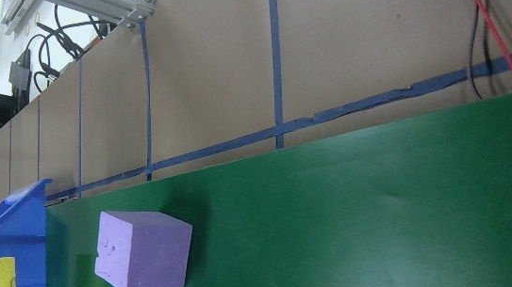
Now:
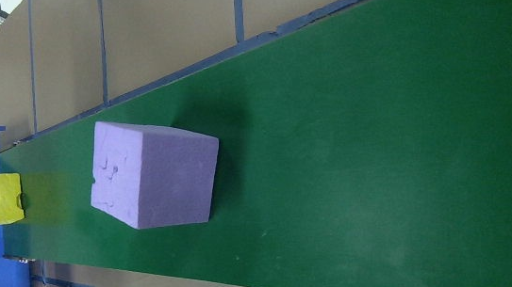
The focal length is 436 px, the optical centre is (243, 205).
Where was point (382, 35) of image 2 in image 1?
[414, 149]
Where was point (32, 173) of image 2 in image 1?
[78, 229]
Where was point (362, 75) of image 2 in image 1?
[396, 182]
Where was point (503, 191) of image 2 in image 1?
out of view
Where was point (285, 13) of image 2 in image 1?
[321, 102]
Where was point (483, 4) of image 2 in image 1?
[505, 134]
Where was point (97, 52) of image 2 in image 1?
[143, 118]
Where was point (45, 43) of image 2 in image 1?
[94, 105]
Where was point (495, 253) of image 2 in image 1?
out of view
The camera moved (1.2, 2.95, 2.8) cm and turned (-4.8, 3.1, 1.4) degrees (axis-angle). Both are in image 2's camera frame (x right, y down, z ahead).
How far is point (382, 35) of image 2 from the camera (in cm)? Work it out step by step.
Same point in image 1: (414, 149)
Lens distortion: small
Without the rotation = (414, 149) rotated by (4.8, -3.1, -1.4) degrees = (388, 109)
Shift in y = 109 - 35 = 74 px
Pixels from centre = 109 - 205 = -96 px
Depth = (focal length × move down - pixels from centre × move ahead) / shift = (436 × 2.95 - (-96) × 2.8) / 74 = (1286.2 - (-268.8)) / 74 = 1555 / 74 = 21.0 cm
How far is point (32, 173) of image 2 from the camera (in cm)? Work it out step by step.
Same point in image 1: (78, 229)
Lens distortion: small
Without the rotation = (78, 229) rotated by (4.8, -3.1, -1.4) degrees = (51, 197)
Shift in y = 197 - 173 = 24 px
Pixels from centre = 197 - 205 = -8 px
Depth = (focal length × move down - pixels from centre × move ahead) / shift = (436 × 2.95 - (-8) × 2.8) / 24 = (1286.2 - (-22.4)) / 24 = 1308.6 / 24 = 54.5 cm
